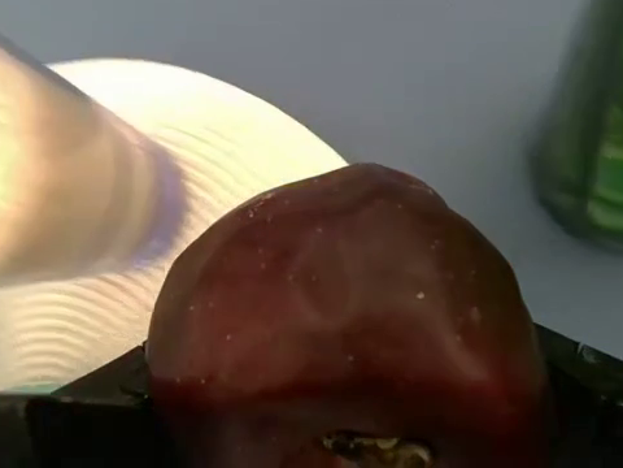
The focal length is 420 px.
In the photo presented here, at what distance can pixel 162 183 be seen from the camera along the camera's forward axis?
15.9 cm

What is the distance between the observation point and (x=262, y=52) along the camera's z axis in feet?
0.571

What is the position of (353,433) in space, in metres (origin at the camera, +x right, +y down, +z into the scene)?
(0.006, 0.028, 0.059)

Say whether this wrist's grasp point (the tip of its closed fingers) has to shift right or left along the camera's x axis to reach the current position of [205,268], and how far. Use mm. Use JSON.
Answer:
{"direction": "left", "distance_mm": 24}

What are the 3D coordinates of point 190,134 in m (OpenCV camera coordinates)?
(-0.052, -0.043, 0.178)

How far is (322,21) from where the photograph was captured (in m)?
0.169

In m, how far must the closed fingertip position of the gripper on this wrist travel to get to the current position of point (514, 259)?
0.072

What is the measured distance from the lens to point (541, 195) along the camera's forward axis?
0.467 ft

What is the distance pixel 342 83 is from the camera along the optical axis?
164 mm

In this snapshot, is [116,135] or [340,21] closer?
[116,135]

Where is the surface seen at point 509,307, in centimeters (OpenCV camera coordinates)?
(3.0, 1.1, 6.5)

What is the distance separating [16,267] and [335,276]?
0.094m

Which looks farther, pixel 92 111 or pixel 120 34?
pixel 120 34

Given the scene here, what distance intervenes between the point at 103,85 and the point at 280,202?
0.530 ft

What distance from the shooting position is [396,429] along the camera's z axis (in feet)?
0.190

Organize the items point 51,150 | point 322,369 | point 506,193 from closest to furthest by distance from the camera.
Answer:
point 322,369 → point 51,150 → point 506,193

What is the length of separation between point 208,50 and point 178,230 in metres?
0.080

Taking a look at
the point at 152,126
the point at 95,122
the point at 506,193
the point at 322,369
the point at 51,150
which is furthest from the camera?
the point at 152,126

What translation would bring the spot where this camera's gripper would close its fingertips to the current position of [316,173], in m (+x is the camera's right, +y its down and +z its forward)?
(-0.006, -0.043, 0.053)

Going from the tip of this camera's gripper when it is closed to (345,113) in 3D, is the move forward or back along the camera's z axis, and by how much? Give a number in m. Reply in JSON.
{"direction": "forward", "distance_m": 0.054}

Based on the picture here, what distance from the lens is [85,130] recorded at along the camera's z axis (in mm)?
119

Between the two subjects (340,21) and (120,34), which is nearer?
(340,21)

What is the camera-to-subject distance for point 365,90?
16.2cm

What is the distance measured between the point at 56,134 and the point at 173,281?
0.068 meters

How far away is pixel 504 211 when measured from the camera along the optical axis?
14.7 centimetres

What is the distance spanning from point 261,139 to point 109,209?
0.067m

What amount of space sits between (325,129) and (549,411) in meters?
0.126
